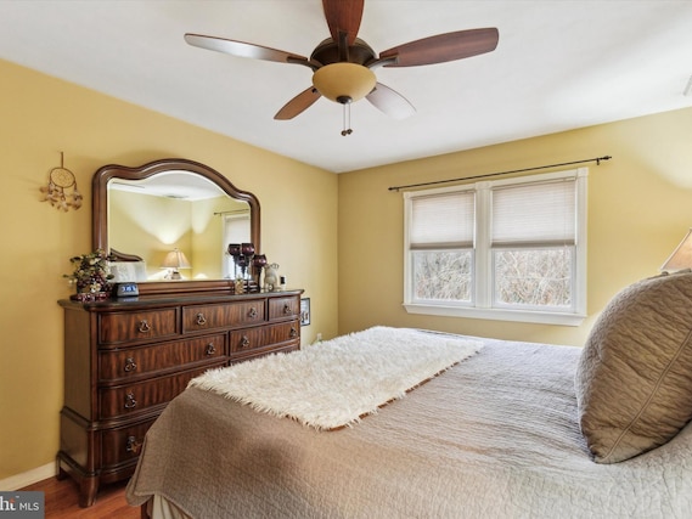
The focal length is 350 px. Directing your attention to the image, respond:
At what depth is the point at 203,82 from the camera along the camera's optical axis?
2.34 meters

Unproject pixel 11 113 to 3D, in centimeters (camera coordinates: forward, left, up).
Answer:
(215, 202, 88)

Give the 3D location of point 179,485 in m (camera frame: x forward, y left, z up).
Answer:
(1.31, 0.61, -0.83)

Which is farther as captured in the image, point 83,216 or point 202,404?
point 83,216

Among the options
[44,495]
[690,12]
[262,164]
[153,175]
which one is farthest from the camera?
[262,164]

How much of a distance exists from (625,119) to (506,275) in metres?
1.61

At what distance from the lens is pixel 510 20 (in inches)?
68.8

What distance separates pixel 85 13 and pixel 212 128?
1410 mm

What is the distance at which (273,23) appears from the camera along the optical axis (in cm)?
179

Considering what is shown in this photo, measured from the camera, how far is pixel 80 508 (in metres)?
1.97

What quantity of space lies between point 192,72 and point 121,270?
4.71 feet

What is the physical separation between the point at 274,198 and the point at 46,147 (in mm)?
1906

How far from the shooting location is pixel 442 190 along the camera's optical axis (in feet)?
12.5

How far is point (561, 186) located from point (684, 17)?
1.60 meters

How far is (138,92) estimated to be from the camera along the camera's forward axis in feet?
8.19

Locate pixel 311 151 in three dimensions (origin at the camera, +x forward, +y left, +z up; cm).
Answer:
(375, 36, 115)

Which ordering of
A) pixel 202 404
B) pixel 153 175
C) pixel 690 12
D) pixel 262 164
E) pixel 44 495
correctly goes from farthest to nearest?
pixel 262 164 > pixel 153 175 > pixel 44 495 > pixel 690 12 > pixel 202 404

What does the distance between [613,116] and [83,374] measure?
4.23 meters

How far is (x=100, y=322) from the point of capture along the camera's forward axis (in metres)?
2.03

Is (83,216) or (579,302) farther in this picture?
(579,302)

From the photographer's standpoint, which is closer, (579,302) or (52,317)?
(52,317)

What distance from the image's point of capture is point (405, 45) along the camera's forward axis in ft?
4.85

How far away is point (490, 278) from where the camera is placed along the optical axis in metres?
3.54
